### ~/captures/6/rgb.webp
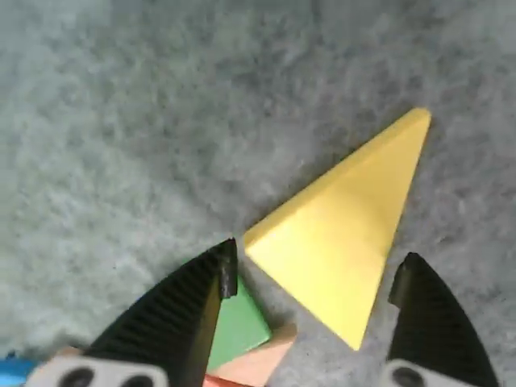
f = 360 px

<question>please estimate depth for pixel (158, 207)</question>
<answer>124 mm</answer>
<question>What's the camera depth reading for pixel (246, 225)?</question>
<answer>127 mm</answer>
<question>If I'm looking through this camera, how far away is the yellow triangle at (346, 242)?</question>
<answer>117 mm</answer>
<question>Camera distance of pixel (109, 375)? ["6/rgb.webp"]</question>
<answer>71 mm</answer>
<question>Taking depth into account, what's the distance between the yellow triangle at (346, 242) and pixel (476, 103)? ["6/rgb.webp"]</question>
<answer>56 mm</answer>
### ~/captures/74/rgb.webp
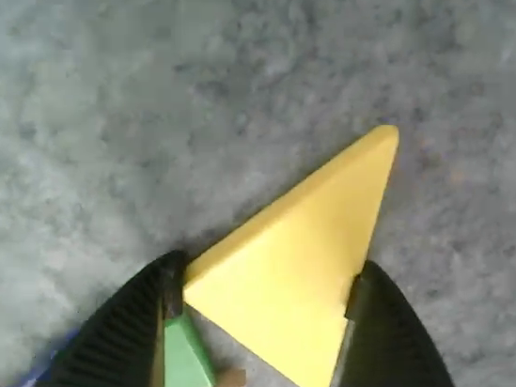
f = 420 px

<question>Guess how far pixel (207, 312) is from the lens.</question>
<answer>116 mm</answer>
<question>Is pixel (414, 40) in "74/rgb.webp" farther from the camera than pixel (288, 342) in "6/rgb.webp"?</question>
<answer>No</answer>
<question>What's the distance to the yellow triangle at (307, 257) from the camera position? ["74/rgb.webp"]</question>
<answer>111 mm</answer>
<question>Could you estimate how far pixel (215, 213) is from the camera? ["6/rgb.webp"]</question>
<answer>125 mm</answer>
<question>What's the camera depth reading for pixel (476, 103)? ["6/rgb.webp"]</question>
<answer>106 mm</answer>
